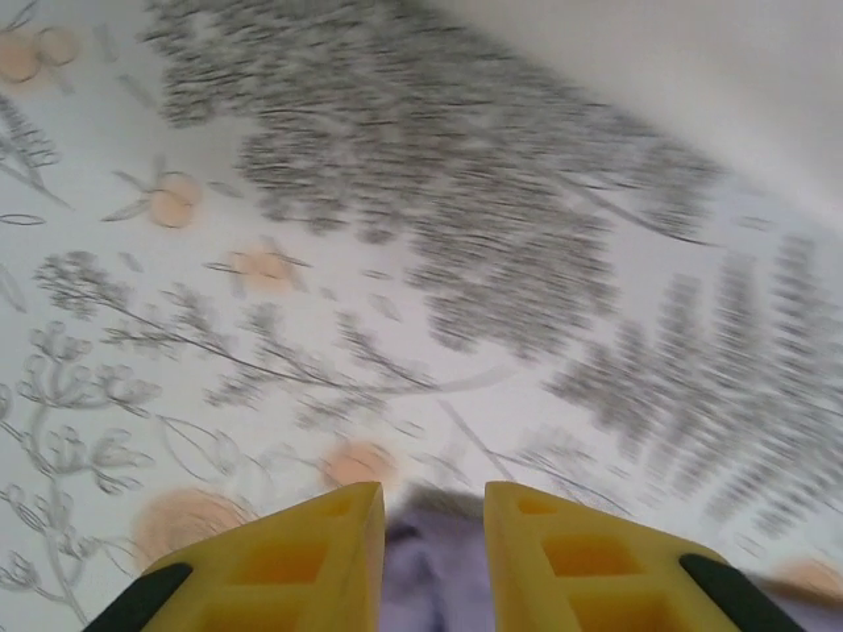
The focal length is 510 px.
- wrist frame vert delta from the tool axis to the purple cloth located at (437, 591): down 3.1 in
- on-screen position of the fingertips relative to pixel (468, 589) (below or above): above
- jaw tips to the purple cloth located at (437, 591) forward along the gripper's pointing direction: 1.5 in
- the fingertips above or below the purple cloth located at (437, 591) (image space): above
